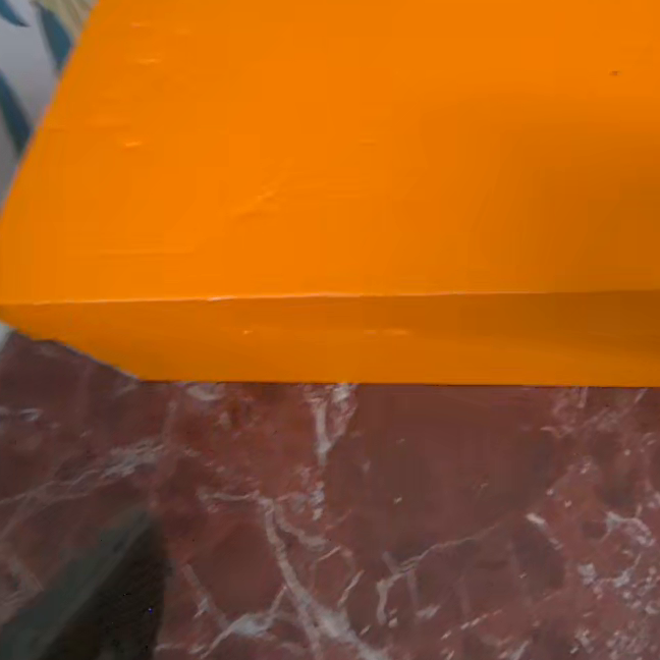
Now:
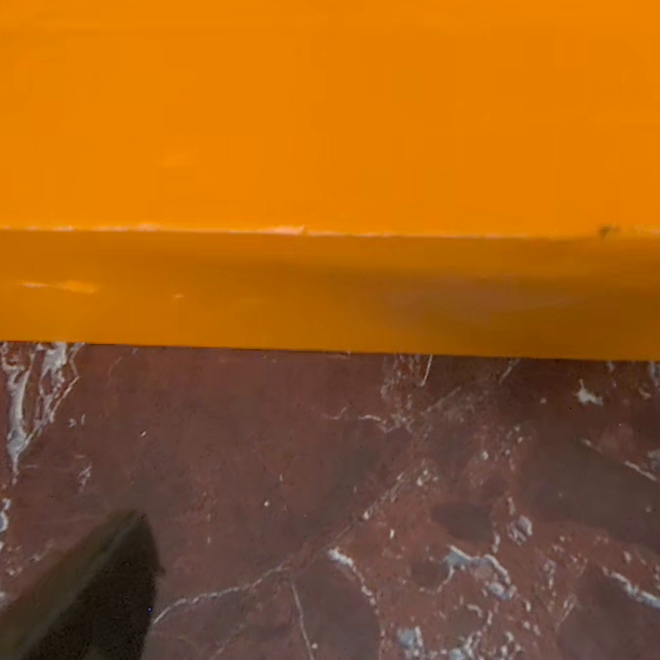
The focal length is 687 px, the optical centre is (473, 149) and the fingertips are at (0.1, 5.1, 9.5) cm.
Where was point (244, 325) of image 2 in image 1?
[473, 361]
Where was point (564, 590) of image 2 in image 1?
out of view
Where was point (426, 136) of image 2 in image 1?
[587, 243]
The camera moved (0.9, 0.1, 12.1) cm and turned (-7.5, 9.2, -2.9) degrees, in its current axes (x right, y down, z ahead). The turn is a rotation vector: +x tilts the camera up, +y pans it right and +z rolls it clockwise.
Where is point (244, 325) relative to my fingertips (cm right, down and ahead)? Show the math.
Match in image 1: (473, 361)
Lens distortion: small
Without the rotation = (473, 361) rotated by (7.5, -9.2, 2.9) degrees = (355, 265)
Disparity in x = 355 − 244 = 111 px
Pixels from centre = 355 − 473 = -118 px
Depth = (focal length × move right − pixels from centre × move ahead) ÷ disparity = (687 × 0.9 − (-118) × 12.1) ÷ 111 = (618.3 − (-1427.8)) ÷ 111 = 2046.1 ÷ 111 = 18.4 cm
Right of the camera ≈ -6.2 cm
Down from the camera ≈ 4.4 cm
From the fingertips = (right, down, depth) − fingertips = (-6.2, 4.4, 18.4) − (0.1, 5.1, 9.5) = (-6.3, -0.7, 8.9) cm
Would closing now pinch that exact spot? no
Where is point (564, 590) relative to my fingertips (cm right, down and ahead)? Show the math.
Match in image 1: out of view, so can't triangulate
Depth by eye ≈ 18.9 cm
Right of the camera ≈ 2.5 cm
Down from the camera ≈ 11.3 cm
From the fingertips = (right, down, depth) − fingertips = (2.5, 11.3, 18.9) − (0.1, 5.1, 9.5) = (2.4, 6.2, 9.4) cm
Would closing now pinch that exact spot? no
